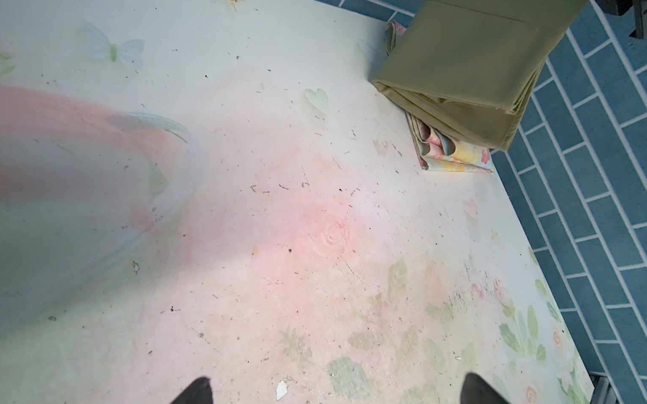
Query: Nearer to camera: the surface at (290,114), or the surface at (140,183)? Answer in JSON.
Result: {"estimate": "surface at (140,183)"}
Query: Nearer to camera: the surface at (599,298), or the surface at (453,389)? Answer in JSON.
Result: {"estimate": "surface at (453,389)"}
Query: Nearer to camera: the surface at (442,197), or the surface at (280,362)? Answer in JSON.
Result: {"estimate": "surface at (280,362)"}
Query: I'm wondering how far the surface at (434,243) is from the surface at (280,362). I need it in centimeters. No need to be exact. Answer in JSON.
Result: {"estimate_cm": 25}
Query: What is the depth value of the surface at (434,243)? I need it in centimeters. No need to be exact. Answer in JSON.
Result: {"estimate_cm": 38}
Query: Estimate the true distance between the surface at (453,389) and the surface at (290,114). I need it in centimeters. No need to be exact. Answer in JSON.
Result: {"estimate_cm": 35}
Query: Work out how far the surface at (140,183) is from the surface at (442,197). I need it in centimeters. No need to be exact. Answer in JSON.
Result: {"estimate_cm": 38}
